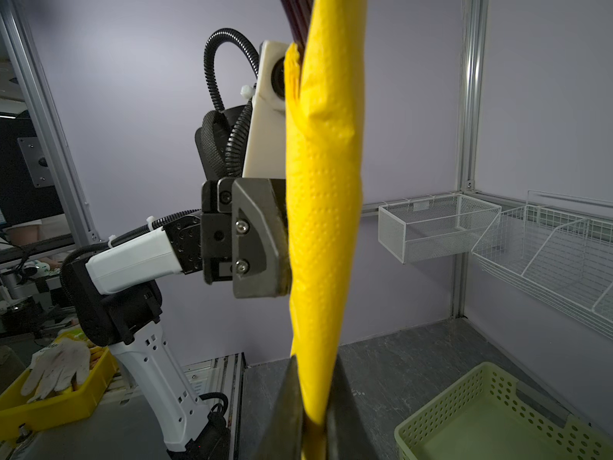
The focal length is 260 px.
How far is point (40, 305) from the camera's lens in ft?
3.44

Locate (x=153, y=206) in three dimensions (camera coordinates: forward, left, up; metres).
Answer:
(0.647, 0.381, 0.056)

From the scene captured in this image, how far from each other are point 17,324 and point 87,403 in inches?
25.02

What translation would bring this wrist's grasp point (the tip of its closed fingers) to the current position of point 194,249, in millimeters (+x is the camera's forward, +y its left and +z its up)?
(181, 120, 28)

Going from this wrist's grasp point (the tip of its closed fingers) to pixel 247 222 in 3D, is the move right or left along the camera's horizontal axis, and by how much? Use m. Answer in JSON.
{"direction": "left", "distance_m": 0.031}

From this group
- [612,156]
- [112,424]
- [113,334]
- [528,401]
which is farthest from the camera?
[112,424]

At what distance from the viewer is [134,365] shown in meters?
0.40

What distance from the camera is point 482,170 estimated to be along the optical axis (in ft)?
2.35

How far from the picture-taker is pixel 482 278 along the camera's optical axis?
781 millimetres

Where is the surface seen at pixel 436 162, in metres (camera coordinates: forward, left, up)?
(0.744, -0.383, 0.187)

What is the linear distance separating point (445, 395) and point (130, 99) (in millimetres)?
902

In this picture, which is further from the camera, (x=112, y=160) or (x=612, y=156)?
(x=112, y=160)

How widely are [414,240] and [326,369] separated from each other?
59.9 centimetres

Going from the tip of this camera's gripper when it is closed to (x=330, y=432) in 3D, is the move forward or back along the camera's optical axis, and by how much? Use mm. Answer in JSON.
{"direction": "back", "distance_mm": 33}

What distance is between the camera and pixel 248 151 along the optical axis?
0.512 feet

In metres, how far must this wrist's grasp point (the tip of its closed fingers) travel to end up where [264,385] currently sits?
0.71

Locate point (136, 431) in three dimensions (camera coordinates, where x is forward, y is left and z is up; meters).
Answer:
(0.623, 0.395, -0.438)

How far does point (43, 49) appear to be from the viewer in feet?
1.75

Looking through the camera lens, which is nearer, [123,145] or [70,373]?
[123,145]

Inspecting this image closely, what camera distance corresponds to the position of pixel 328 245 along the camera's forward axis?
60 millimetres

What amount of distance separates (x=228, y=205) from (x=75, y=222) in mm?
658

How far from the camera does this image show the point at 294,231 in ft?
0.21

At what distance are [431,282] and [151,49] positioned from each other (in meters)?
0.97

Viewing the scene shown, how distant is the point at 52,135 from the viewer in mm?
555

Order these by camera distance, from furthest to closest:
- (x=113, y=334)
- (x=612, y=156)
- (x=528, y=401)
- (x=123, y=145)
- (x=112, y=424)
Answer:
(x=112, y=424), (x=123, y=145), (x=528, y=401), (x=612, y=156), (x=113, y=334)

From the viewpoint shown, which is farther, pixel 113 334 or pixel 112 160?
pixel 112 160

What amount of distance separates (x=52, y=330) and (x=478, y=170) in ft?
5.11
